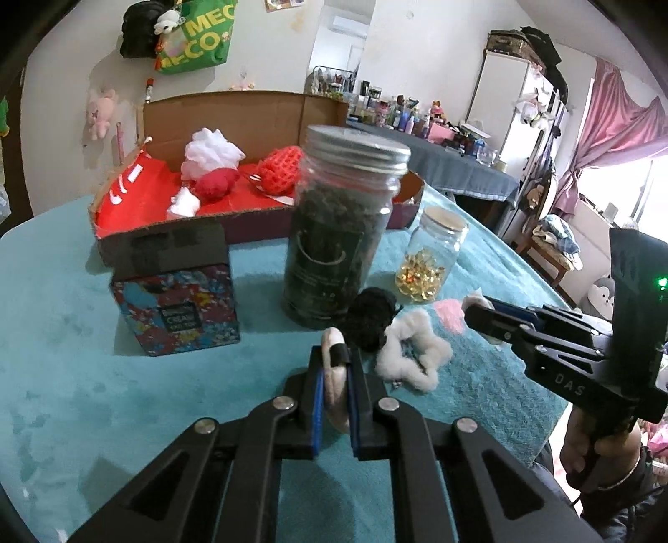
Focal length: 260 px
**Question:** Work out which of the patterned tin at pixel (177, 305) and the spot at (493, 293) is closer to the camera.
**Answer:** Of the patterned tin at pixel (177, 305) and the spot at (493, 293), nearest the camera position is the patterned tin at pixel (177, 305).

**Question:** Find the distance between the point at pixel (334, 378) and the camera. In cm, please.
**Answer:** The range from the camera to the point at pixel (334, 378) is 10.0cm.

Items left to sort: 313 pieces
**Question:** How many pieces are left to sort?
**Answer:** There are 313 pieces left to sort.

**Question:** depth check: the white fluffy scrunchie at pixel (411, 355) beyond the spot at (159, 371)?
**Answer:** Yes

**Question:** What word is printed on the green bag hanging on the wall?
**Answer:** WELCOME, partly hidden

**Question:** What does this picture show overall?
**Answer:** A black gripper holds a pale, soft item over a table covered in blue fabric, with jars, boxes and fluffy items on it and another gripper held by a person at the right.

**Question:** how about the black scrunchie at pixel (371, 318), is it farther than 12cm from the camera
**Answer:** Yes

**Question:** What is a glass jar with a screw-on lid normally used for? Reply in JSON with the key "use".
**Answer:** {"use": "storing and keeping small items or food"}

